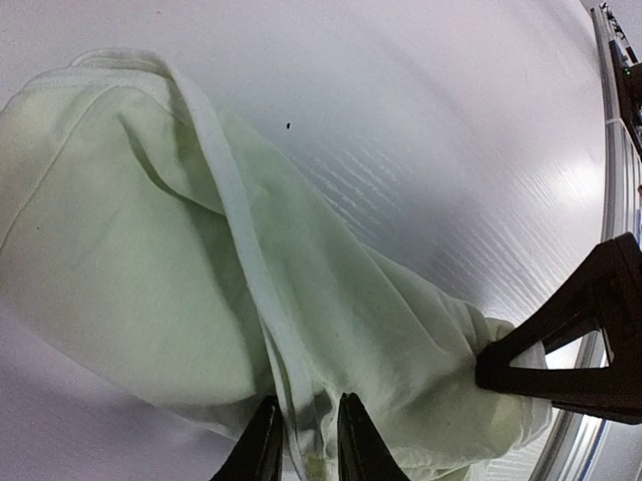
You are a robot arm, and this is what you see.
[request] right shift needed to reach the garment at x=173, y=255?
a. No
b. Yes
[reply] a.
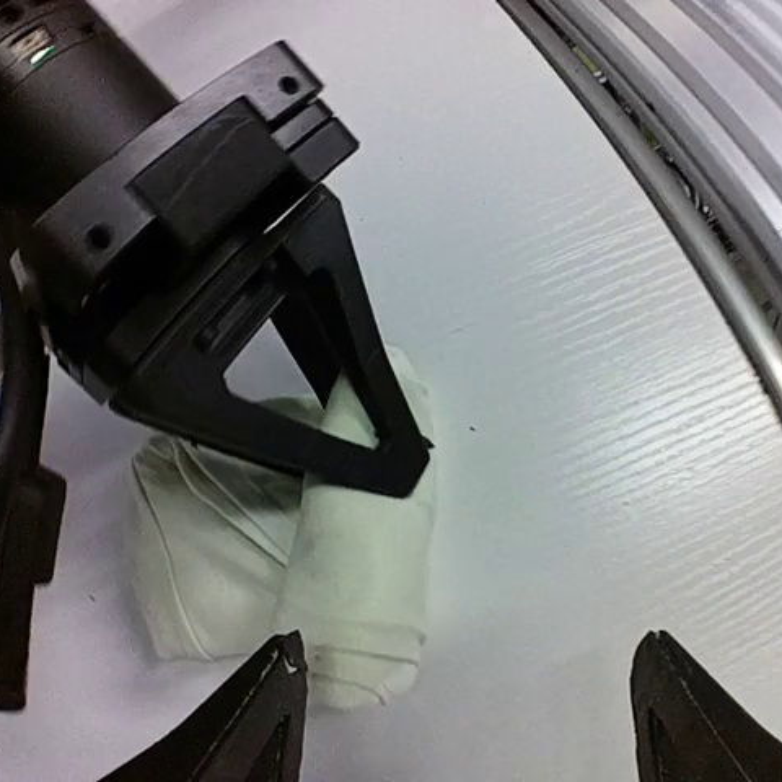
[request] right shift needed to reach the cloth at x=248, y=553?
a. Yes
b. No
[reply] b.
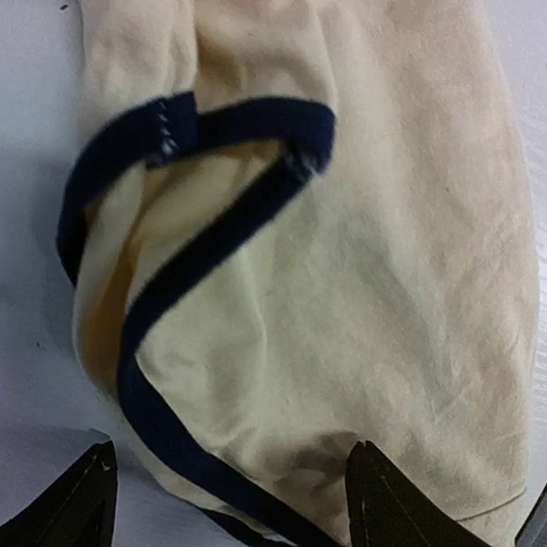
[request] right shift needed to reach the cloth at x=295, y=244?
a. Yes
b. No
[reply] a.
